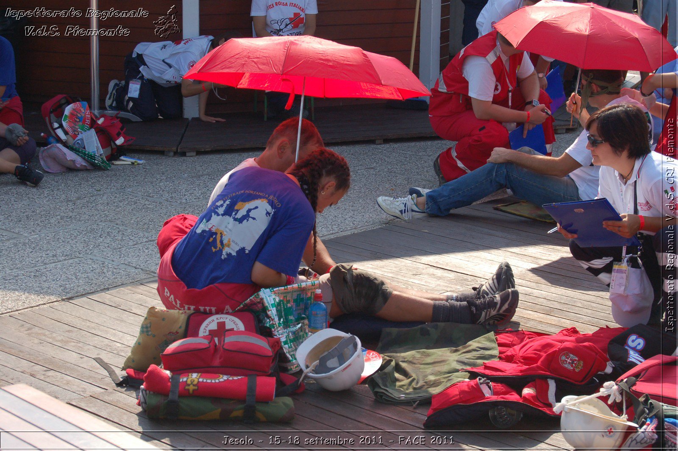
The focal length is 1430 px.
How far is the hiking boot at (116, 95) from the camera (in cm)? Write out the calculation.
Edges: (115, 79), (113, 111)
Real size ~ 35.7 cm
Apparent size = sqrt((115 - 113)**2 + (111 - 79)**2) = 32 px
Distance from the camera = focal length * real size / apparent size = 1430 * 35.7 / 32 = 1595.3 cm
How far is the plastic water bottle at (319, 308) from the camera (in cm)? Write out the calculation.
Edges: (317, 289), (317, 331)
Real size ~ 18.3 cm
Apparent size = 331 - 289 = 42 px
Distance from the camera = focal length * real size / apparent size = 1430 * 18.3 / 42 = 623.1 cm
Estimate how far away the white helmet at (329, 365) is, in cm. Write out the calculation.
Edges: (296, 359), (364, 359)
Real size ~ 27.1 cm
Apparent size = 364 - 296 = 68 px
Distance from the camera = focal length * real size / apparent size = 1430 * 27.1 / 68 = 569.9 cm
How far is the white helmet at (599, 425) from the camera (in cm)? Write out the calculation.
Edges: (560, 426), (638, 427)
Real size ~ 25.1 cm
Apparent size = sqrt((638 - 560)**2 + (427 - 426)**2) = 78 px
Distance from the camera = focal length * real size / apparent size = 1430 * 25.1 / 78 = 460.2 cm
